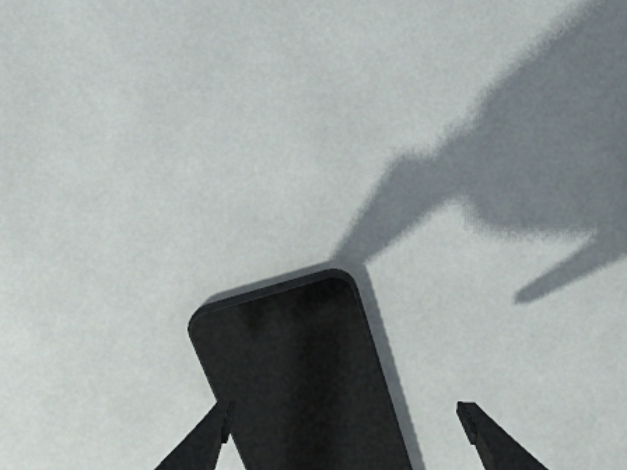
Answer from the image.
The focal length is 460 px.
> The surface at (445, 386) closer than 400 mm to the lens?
Yep
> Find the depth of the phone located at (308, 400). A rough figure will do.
203 mm
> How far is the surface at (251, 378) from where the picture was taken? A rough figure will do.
201 mm
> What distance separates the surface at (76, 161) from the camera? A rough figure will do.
190 mm
